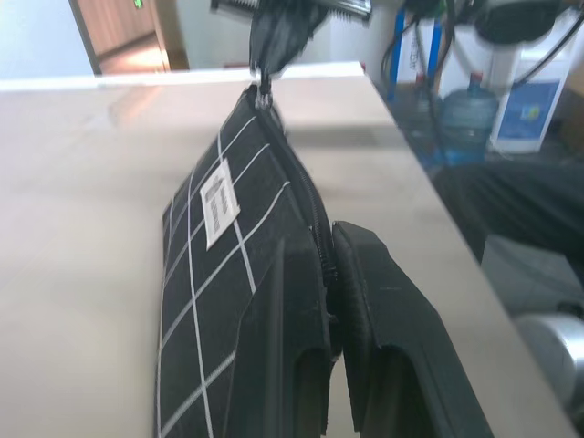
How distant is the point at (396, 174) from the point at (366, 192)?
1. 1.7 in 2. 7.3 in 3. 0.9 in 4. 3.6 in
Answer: 1
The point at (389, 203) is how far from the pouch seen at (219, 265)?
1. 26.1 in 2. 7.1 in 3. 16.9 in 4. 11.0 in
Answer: 2
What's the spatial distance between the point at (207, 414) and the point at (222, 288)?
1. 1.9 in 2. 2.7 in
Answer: 1
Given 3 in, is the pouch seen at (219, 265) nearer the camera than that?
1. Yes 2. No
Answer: 2
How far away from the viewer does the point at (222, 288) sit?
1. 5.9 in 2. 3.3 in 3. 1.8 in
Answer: 1
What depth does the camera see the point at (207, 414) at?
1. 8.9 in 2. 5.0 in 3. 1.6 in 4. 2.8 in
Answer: 2
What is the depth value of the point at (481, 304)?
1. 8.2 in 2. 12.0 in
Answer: 1
